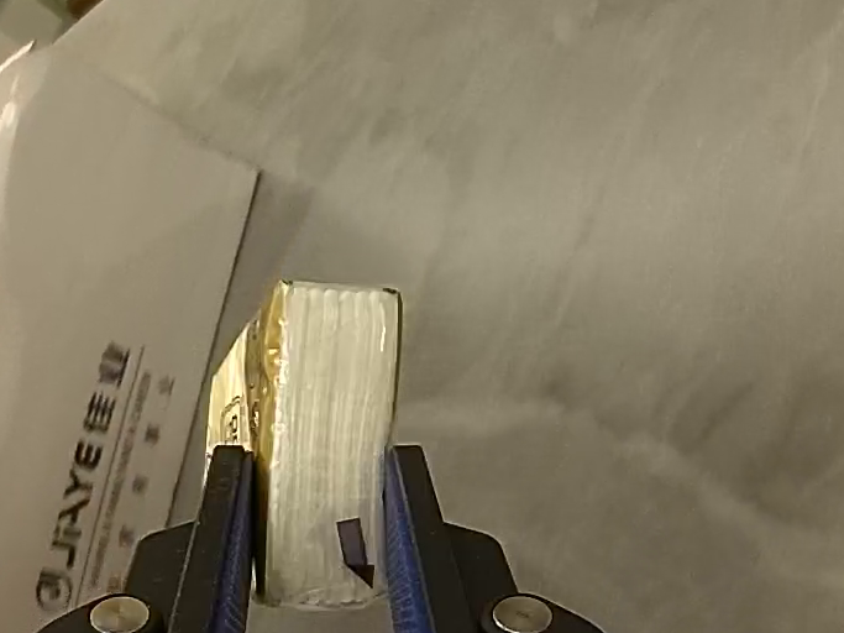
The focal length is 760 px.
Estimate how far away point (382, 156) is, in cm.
29.2
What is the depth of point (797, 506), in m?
0.138
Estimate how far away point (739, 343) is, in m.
0.164
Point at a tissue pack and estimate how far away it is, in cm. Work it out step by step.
Pixel: (329, 428)
Edge pixels: (283, 607), (312, 282)
Span in the image = √((312 − 283)² + (607 − 282)²) = 326 px
Real span ≈ 5.3 cm
Distance = focal length × real span ÷ span in the image = 760 × 5.3 ÷ 326 = 12.4 cm
